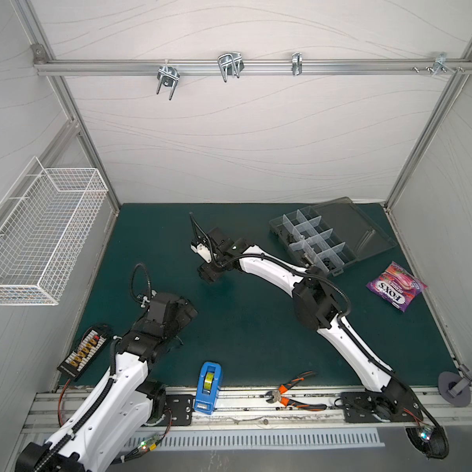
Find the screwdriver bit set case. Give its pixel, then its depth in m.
(94, 336), 0.861 m
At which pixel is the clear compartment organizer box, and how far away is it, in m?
(334, 231), 1.108 m
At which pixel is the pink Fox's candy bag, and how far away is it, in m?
(398, 286), 0.966 m
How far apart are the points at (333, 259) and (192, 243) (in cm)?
50.8
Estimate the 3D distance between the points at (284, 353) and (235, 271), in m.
0.304
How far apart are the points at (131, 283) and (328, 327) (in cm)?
48.6
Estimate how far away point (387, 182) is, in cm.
120.1
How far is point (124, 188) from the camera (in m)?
1.214
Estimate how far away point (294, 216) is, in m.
1.172
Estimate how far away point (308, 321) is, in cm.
63.6
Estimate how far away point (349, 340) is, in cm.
66.3
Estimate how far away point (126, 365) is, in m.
0.538
